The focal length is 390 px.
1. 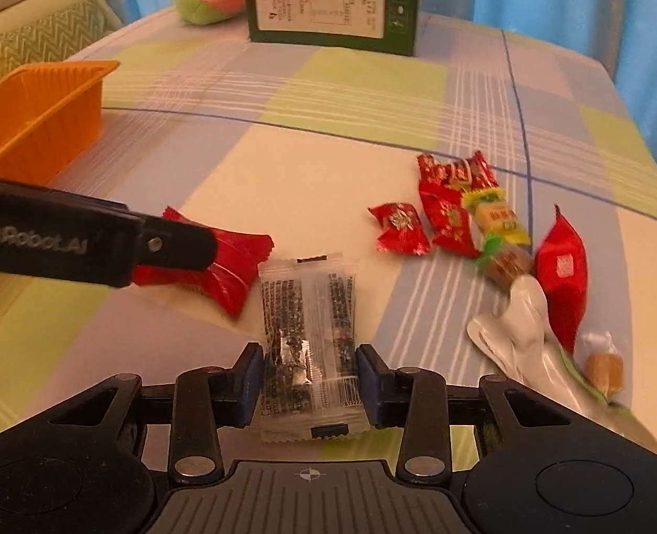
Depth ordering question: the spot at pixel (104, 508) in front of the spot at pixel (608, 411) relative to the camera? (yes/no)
yes
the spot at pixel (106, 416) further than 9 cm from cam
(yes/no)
no
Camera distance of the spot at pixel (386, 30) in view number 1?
36.8 cm
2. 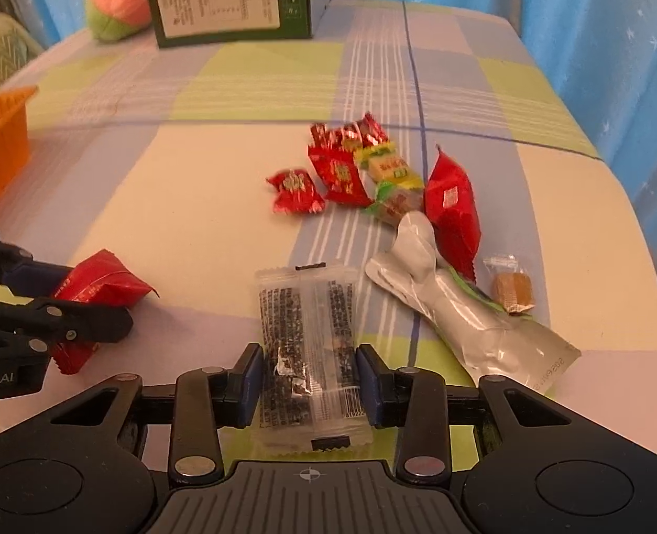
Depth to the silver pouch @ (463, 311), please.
16.8 cm
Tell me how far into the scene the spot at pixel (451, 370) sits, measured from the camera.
17.5 cm
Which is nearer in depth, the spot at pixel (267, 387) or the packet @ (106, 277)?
the spot at pixel (267, 387)
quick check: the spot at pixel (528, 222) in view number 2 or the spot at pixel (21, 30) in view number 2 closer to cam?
the spot at pixel (528, 222) in view number 2
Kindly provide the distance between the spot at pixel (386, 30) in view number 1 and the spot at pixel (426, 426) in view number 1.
41.5 cm
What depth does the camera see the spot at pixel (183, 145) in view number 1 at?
28.8 cm
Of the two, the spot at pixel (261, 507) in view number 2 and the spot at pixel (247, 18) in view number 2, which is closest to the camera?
the spot at pixel (261, 507) in view number 2
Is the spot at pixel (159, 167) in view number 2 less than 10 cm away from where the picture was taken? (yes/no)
no
